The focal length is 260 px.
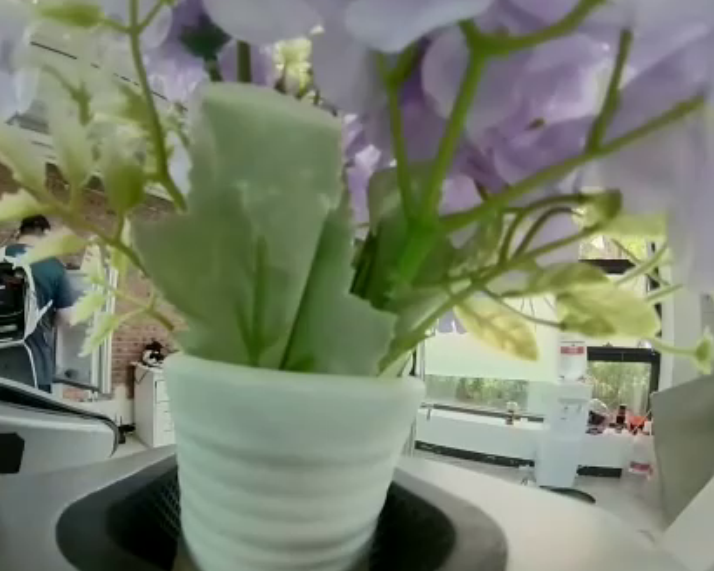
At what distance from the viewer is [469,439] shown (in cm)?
225.6

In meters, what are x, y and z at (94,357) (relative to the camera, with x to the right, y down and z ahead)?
(-1.486, 0.381, 0.995)

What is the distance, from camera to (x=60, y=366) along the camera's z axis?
90.7 cm

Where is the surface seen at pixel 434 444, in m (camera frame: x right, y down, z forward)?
(0.834, 1.515, 2.364)

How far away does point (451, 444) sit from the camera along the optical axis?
2305 mm

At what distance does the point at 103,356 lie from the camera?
3.354 feet

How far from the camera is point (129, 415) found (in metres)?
1.667

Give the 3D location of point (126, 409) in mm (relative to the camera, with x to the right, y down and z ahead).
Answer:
(-2096, 1135, 1650)

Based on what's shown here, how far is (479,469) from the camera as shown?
2.029m

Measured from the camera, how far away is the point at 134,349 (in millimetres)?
1859

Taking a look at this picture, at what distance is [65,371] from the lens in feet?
2.989

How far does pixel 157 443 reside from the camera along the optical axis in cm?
150.9
